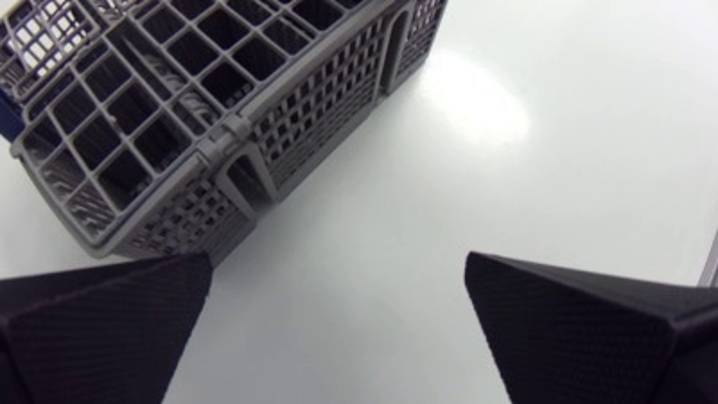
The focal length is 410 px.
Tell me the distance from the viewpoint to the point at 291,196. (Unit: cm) 24.1 cm.
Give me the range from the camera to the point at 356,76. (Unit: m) 0.187 m.
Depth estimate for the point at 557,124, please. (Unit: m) 0.267 m.
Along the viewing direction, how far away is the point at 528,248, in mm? 242 mm.
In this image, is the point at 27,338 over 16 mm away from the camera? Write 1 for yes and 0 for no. 1
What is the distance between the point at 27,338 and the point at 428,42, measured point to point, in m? 0.253 m.
